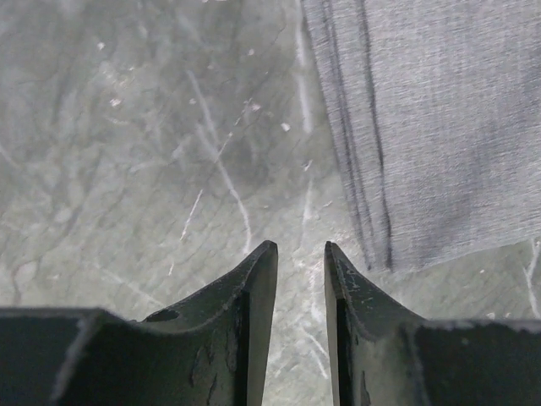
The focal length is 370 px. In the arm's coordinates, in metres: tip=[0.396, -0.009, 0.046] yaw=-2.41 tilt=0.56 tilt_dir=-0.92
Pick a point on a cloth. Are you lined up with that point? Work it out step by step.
Cloth: pixel (500, 99)
Where the gripper would land: (298, 216)
Gap right in the image: about 0.093 m
Gap up in the image: about 0.057 m
Image right, in the arm's axes = (cos(yaw), sin(yaw)) = (cos(-2.41), sin(-2.41)) = (-0.744, -0.668)
Image up, in the arm's axes = (-sin(yaw), cos(yaw)) = (0.668, -0.744)
Move = gap right * image right + gap up * image up = 0.093 * (-0.744, -0.668) + 0.057 * (0.668, -0.744) = (-0.031, -0.105) m
Target = tip + move = (0.396, -0.009) + (-0.031, -0.105) = (0.365, -0.114) m
Distance to move = sqrt((-0.031)^2 + (-0.105)^2) = 0.109 m
Lined up (within 0.02 m)? 0.109 >= 0.02, so no
